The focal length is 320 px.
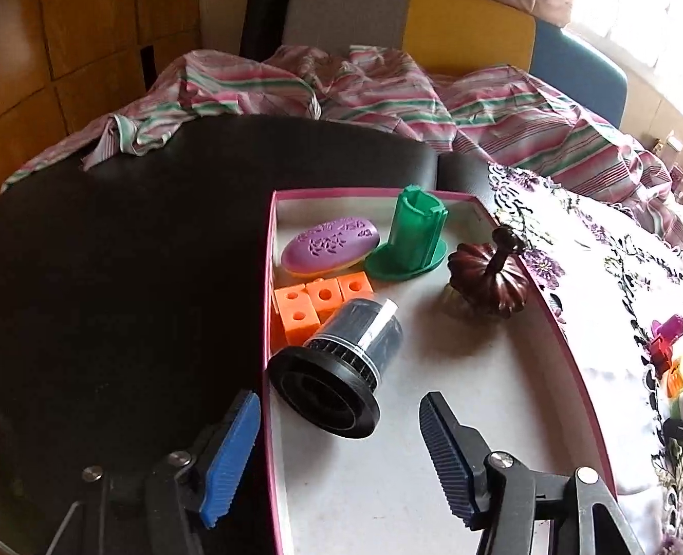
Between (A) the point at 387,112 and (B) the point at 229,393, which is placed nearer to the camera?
(B) the point at 229,393

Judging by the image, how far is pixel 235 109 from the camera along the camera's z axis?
472 mm

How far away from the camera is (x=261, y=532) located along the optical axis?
119mm

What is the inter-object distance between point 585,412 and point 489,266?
0.119 m

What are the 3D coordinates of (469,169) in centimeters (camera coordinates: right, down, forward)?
(17.3, -15.1, 39.0)

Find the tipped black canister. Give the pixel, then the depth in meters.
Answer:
(342, 364), 0.127 meters

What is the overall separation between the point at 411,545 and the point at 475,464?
9.9 centimetres

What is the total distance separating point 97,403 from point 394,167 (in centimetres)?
38.3

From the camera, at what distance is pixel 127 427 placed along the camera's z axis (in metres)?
0.146

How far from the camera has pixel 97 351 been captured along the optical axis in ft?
0.583

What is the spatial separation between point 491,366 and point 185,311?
0.714ft

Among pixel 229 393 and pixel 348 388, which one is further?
pixel 229 393

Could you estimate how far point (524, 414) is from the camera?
0.165 metres

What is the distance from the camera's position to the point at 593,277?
0.279 meters

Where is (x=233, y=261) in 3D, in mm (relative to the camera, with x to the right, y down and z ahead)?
(-87, -14, 244)

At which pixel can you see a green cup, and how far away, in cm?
[411, 241], 21.9 cm

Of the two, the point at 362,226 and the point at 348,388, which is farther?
the point at 362,226

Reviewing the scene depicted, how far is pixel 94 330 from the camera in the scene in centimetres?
18.9

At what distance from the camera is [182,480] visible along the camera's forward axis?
0.196ft

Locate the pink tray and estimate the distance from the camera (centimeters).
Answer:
[267,364], 15.0 centimeters
